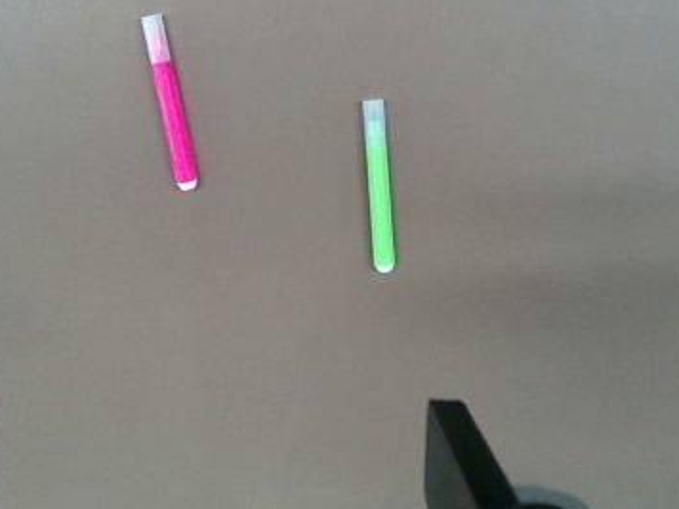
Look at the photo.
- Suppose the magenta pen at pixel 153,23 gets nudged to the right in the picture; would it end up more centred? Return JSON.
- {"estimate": "yes"}
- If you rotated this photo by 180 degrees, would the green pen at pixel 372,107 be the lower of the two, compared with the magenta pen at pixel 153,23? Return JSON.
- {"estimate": "no"}
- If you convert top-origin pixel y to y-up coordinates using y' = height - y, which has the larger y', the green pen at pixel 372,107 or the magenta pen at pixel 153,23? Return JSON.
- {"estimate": "the magenta pen"}
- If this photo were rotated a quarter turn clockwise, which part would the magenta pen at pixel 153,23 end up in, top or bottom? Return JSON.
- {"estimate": "top"}
